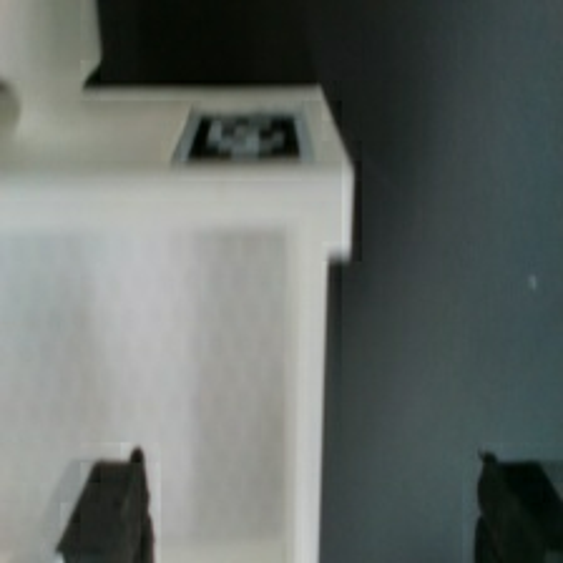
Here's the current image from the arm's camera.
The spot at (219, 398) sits 11.8 cm from the camera.
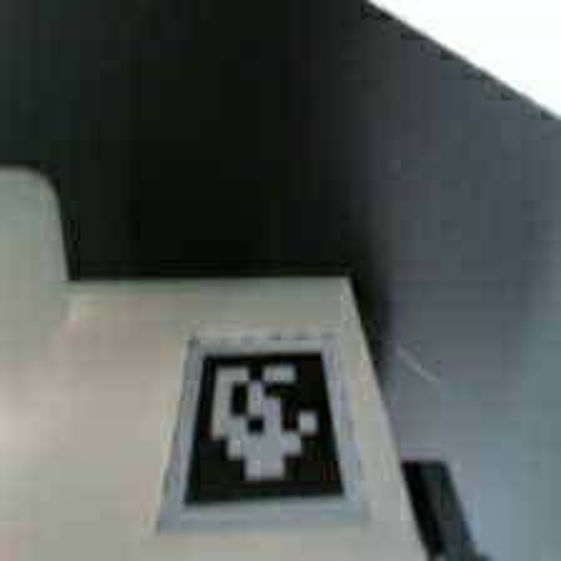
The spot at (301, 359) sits 6.6 cm from the camera.
